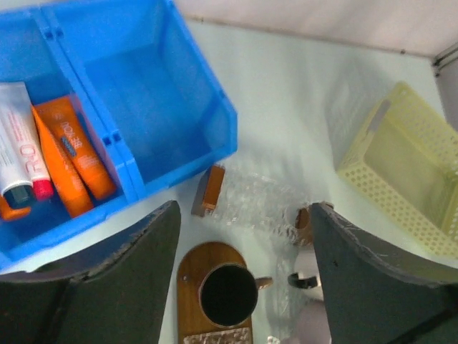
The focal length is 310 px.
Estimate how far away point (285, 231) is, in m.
0.509
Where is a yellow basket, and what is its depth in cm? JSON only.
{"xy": [413, 166], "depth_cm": 65.4}
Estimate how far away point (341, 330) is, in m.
0.102
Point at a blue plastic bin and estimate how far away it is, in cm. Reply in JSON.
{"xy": [108, 51], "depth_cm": 46.7}
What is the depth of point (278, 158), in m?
0.539
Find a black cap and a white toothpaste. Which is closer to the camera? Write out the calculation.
Black cap: pixel (19, 196), depth: about 33.2 cm
White toothpaste: pixel (11, 94), depth: about 39.5 cm
Compare the depths: 33.2 < 39.5
Closer: black cap
